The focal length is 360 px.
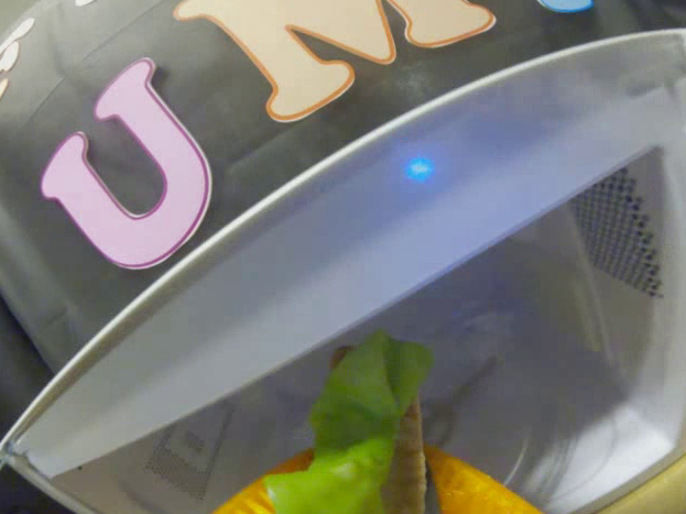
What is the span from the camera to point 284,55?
39.8 centimetres

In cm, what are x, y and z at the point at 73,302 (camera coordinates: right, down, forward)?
(-46.0, 6.8, 46.8)

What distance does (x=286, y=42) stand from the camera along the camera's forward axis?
0.39 m

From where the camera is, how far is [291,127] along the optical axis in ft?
1.41

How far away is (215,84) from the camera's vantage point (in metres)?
0.41

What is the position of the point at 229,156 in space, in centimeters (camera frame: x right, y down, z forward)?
(-15.1, -15.4, 44.0)

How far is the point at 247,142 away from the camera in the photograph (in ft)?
1.43

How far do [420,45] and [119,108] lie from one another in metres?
0.43

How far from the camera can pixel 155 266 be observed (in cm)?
46.9

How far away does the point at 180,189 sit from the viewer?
44.7 cm

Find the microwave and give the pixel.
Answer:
(630, 334)

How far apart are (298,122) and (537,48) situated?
386 millimetres

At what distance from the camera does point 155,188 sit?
444 mm

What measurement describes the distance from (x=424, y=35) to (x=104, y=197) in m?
0.52

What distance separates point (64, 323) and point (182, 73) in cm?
49.6
